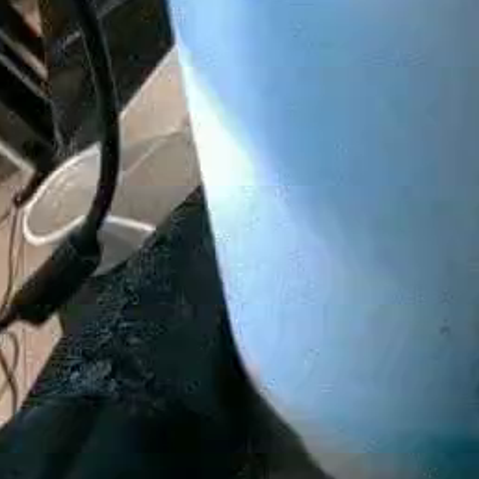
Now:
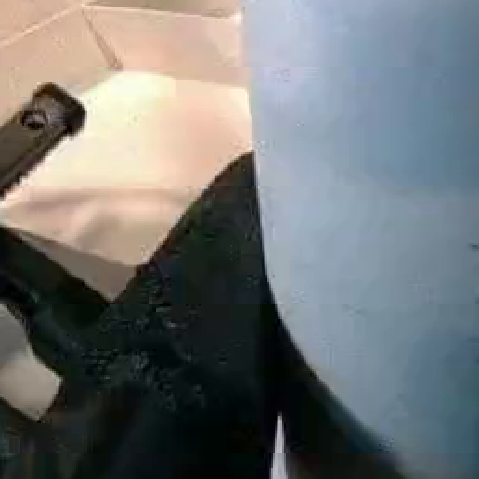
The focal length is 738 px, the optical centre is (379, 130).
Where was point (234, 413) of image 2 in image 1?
on the gripper
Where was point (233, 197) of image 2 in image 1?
on the gripper
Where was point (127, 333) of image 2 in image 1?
on the gripper
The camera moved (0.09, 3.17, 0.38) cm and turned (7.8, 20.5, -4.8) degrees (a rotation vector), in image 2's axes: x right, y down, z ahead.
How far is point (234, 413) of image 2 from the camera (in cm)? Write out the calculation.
Same point in image 1: it moves with the camera, so can't triangulate
Depth ≈ 6.1 cm
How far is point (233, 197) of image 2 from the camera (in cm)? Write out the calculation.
Same point in image 1: it moves with the camera, so can't triangulate
Depth ≈ 7.9 cm
